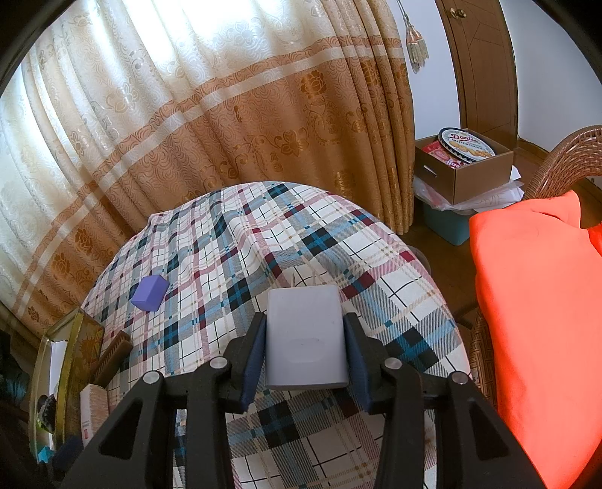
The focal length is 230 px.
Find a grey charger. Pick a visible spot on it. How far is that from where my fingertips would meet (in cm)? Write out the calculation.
Where the fingertips would meet: at (305, 323), depth: about 12.9 cm
Grey charger: at (305, 339), depth: about 10.4 cm
Forward = object depth - fingertip depth = 10.4 - 12.9 = -2.5 cm
Right of the fingertips: about 0.0 cm
Down from the fingertips: about 0.1 cm
Distance = sqrt(forward^2 + right^2 + down^2) = sqrt((-2.5)^2 + 0.0^2 + 0.1^2) = 2.5 cm
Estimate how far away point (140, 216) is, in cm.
48.4
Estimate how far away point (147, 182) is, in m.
0.431
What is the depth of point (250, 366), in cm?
8.0
